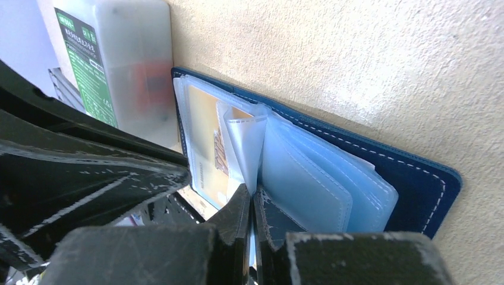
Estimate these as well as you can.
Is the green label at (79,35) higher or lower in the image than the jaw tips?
Higher
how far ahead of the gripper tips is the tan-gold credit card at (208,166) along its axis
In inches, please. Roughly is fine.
About 1 in
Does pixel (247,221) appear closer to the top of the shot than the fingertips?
No
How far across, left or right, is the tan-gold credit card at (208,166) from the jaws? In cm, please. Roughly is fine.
Left: 3 cm
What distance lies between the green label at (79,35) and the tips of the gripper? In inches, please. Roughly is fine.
About 6 in
